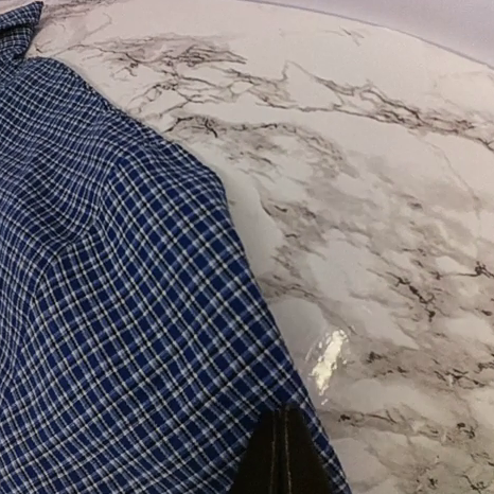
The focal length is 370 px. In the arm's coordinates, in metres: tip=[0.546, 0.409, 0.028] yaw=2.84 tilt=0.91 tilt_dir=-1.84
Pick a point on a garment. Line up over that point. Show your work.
Garment: at (115, 360)
Where the gripper would land: (276, 422)
Offset right in the image: about -0.051 m
Offset up in the image: about 0.017 m
Image right, in the arm's axes = (cos(yaw), sin(yaw)) = (cos(2.84), sin(2.84)) = (-0.955, 0.297)
Image up, in the arm's axes = (-sin(yaw), cos(yaw)) = (-0.297, -0.955)
Move = offset right * image right + offset up * image up = -0.051 * (-0.955, 0.297) + 0.017 * (-0.297, -0.955) = (0.044, -0.031) m
New position = tip + move = (0.546, 0.409) + (0.044, -0.031) = (0.590, 0.378) m
Length of the move = sqrt(0.044^2 + (-0.031)^2) = 0.054 m
Lined up to begin with (within 0.02 m)? 0.054 >= 0.02, so no
